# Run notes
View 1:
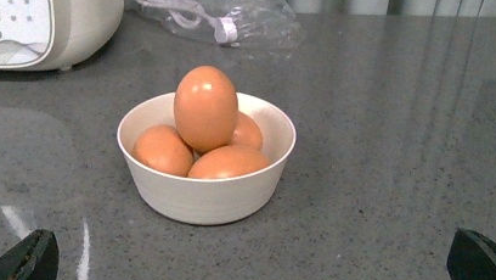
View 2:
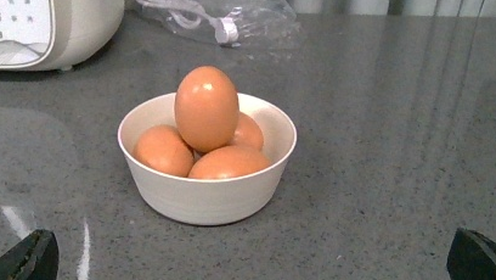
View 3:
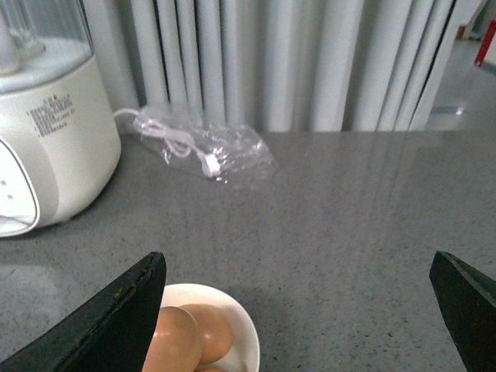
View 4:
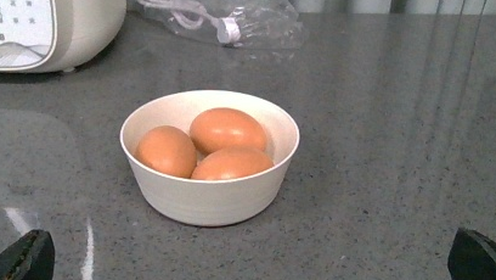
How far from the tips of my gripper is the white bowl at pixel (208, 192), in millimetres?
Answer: 176mm
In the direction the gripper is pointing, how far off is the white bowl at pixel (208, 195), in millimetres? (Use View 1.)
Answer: 149mm
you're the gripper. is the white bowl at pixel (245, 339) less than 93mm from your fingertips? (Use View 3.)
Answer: Nope
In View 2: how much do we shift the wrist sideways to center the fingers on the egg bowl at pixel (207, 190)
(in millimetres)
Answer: Left by 6mm
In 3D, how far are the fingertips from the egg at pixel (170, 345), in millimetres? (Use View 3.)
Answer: 137mm
